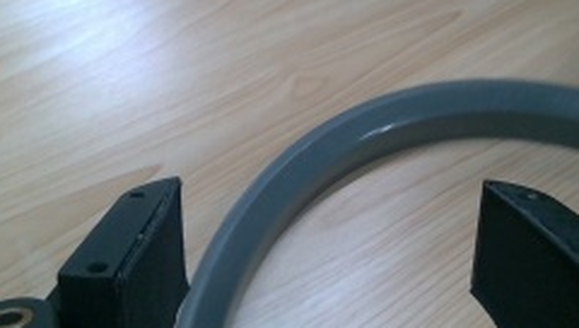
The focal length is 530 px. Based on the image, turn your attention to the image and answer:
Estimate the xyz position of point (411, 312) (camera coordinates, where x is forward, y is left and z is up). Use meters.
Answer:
(0.167, -0.039, -0.048)

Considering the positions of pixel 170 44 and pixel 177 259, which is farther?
pixel 170 44

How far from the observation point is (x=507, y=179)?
0.674 ft

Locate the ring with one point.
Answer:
(447, 114)

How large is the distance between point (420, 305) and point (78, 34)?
0.183 meters

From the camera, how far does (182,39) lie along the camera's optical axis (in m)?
0.238

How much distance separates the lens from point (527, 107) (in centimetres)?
21.1

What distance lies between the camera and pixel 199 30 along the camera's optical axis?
0.799ft

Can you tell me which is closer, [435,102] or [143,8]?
[435,102]

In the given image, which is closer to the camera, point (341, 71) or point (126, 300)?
point (126, 300)

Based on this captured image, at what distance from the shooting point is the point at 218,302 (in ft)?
0.513

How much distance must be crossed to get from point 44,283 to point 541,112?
0.193 metres

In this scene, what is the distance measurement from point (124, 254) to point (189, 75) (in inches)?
6.36

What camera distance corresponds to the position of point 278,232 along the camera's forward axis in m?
0.178

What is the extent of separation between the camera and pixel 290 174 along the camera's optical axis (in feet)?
0.605

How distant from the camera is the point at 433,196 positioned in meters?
0.197

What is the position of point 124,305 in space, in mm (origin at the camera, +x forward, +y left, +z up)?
(67, 22, -18)
